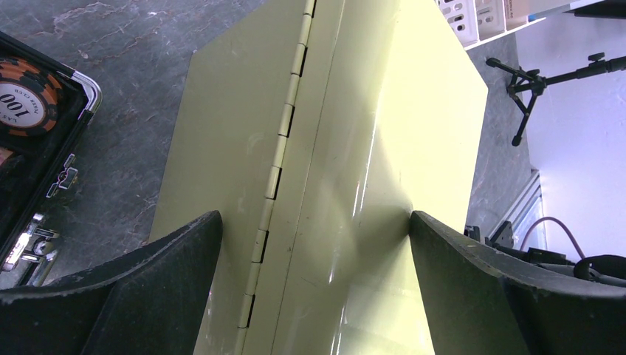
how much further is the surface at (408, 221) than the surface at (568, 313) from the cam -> Just about 87mm.
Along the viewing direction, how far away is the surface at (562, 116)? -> The camera is 706mm from the surface at (562, 116).
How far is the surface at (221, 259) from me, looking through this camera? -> About 142mm from the camera.
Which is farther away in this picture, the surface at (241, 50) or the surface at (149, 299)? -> The surface at (241, 50) is the more distant one.
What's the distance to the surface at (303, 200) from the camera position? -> The surface at (303, 200) sits about 114mm away.
